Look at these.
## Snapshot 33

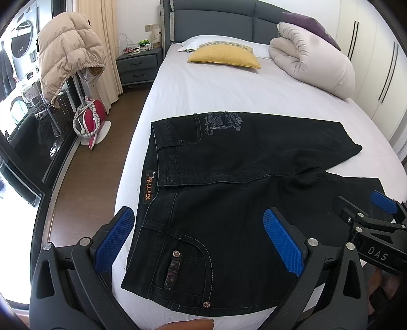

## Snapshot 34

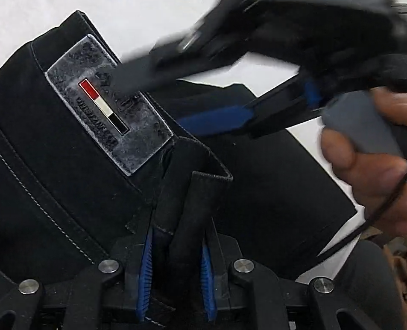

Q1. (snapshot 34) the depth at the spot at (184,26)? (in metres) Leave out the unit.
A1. 0.468

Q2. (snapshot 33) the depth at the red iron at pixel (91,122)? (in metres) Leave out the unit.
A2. 0.909

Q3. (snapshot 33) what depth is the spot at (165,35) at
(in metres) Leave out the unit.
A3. 1.315

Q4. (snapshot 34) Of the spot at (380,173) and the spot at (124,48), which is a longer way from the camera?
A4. spot at (124,48)

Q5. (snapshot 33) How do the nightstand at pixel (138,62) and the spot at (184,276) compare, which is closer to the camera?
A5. spot at (184,276)

